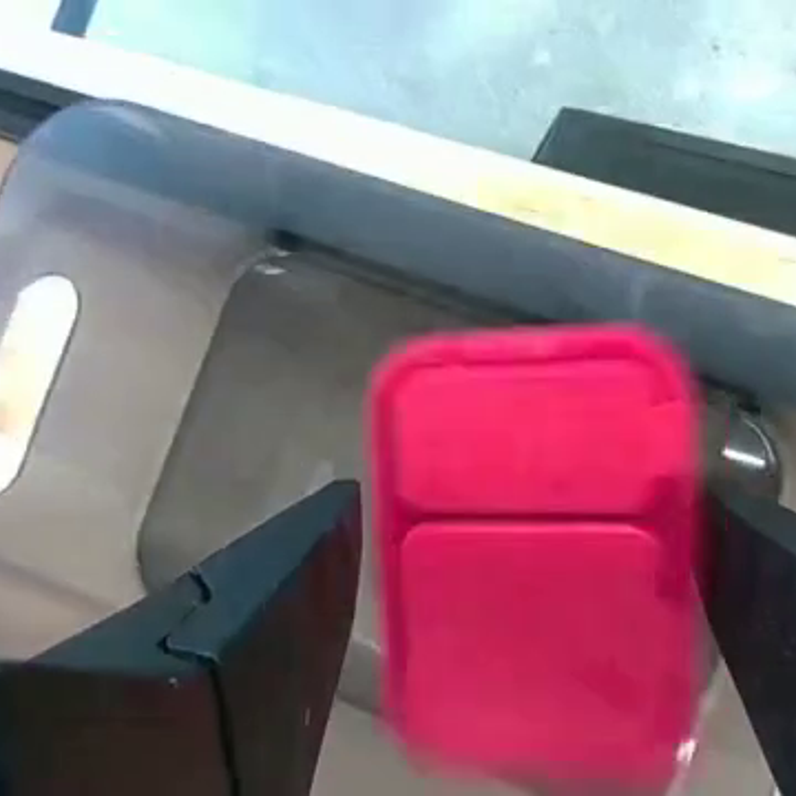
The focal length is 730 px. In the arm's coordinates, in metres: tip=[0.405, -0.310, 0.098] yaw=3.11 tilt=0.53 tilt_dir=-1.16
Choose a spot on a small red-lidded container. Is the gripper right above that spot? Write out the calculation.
Small red-lidded container: at (533, 421)
Where the gripper would land: (544, 518)
Offset right in the picture ≈ 0.002 m
Offset up in the picture ≈ 0.013 m
Picture right, in the arm's axes = (cos(yaw), sin(yaw)) = (cos(3.11), sin(3.11)) = (-1.000, 0.032)
Picture up, in the arm's axes = (-sin(yaw), cos(yaw)) = (-0.032, -1.000)
Move = offset right × picture right + offset up × picture up = 0.002 × (-1.000, 0.032) + 0.013 × (-0.032, -1.000) = (-0.002, -0.013) m
New position = tip + move = (0.405, -0.310) + (-0.002, -0.013) = (0.403, -0.323) m
Length of the move = √((-0.002)² + (-0.013)²) = 0.013 m
Lined up (within 0.02 m)? 0.013 < 0.02, so yes
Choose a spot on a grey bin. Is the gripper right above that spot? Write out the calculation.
Grey bin: at (253, 262)
Where the gripper would land: (544, 518)
Offset right in the picture ≈ -0.106 m
Offset up in the picture ≈ 0.075 m
Picture right, in the arm's axes = (cos(yaw), sin(yaw)) = (cos(3.11), sin(3.11)) = (-1.000, 0.032)
Picture up, in the arm's axes = (-sin(yaw), cos(yaw)) = (-0.032, -1.000)
Move = offset right × picture right + offset up × picture up = -0.106 × (-1.000, 0.032) + 0.075 × (-0.032, -1.000) = (0.104, -0.078) m
New position = tip + move = (0.405, -0.310) + (0.104, -0.078) = (0.509, -0.388) m
Length of the move = √(0.104² + (-0.078)²) = 0.130 m
Lined up (within 0.02 m)? 0.130 ≥ 0.02, so no
